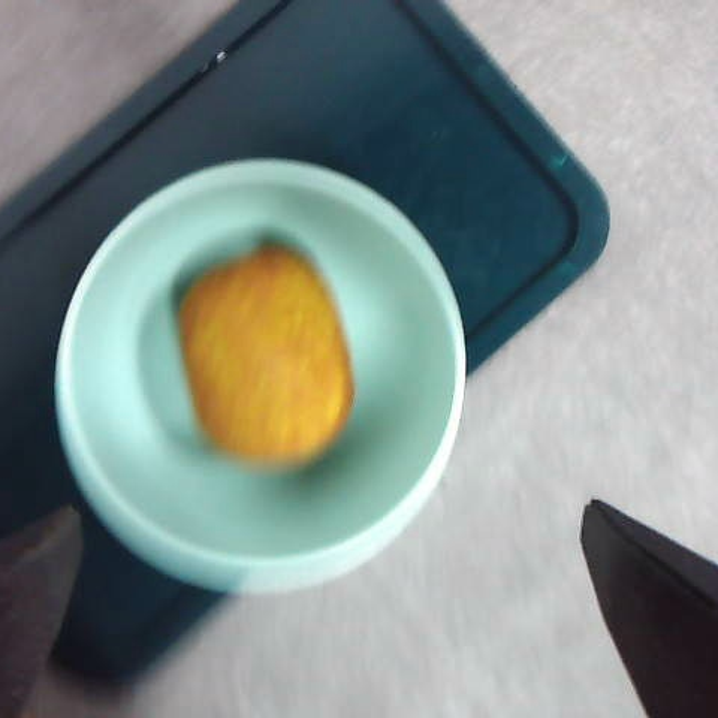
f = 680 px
From the jaws, how far left or right is the orange-brown fruit, in millimetres?
left: 23 mm

do i go right to grab the teal bowl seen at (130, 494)?
no

Where along the depth axis is the orange-brown fruit, counting from the camera, in millimetres?
215 mm

